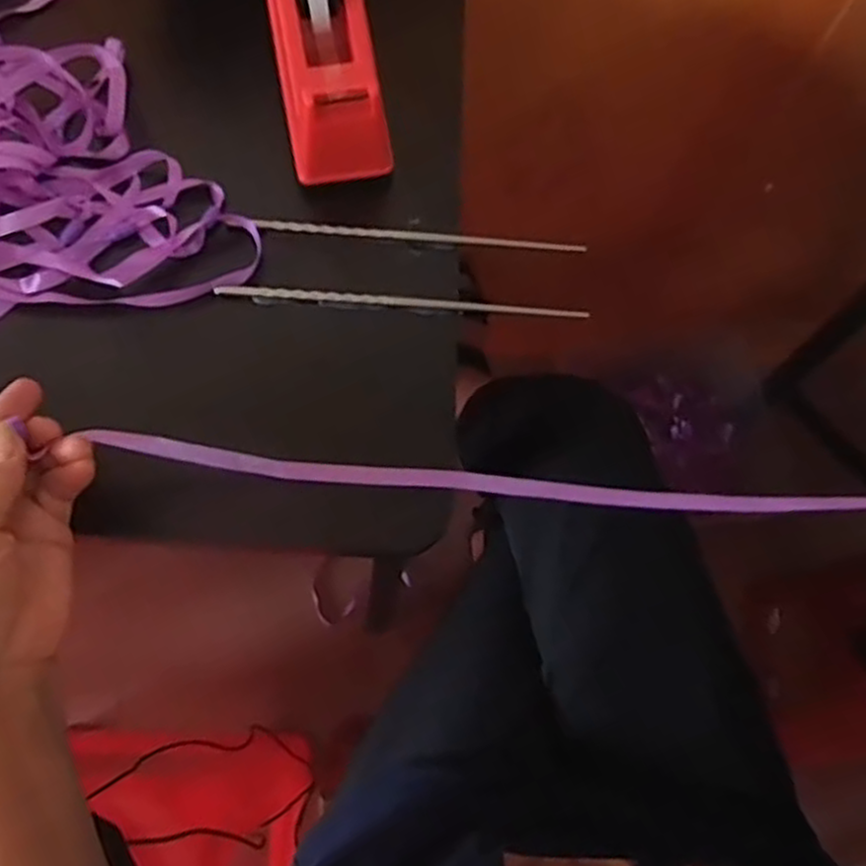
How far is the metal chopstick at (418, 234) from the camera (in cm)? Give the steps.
Opposite edges: (252, 224), (586, 251)
Actual span ≈ 20.7 cm
Span in pixels = √((586 - 252)² + (251 - 224)²) = 335 px
Focal length ≈ 760 px
Depth = focal length · actual span / span in pixels = 760 · 20.7 / 335 = 47.0 cm
